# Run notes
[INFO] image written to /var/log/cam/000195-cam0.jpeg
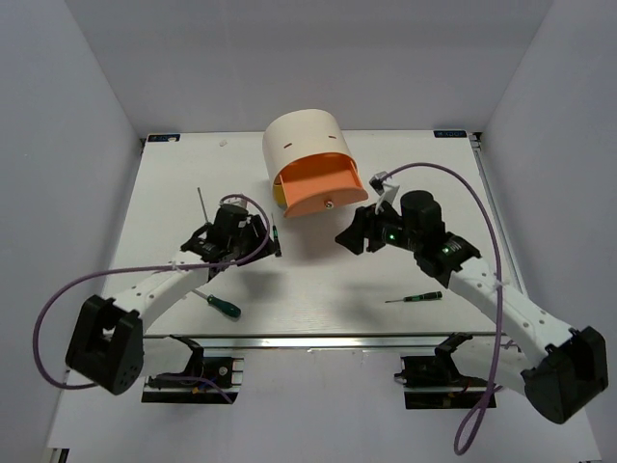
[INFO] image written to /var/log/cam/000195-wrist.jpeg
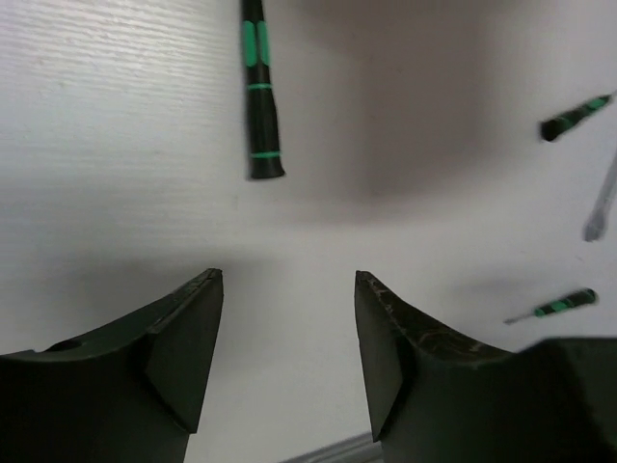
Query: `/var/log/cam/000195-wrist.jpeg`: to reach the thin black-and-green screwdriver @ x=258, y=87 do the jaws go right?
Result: no
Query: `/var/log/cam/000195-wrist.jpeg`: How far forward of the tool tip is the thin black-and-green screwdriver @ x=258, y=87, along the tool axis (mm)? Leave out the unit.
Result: 102
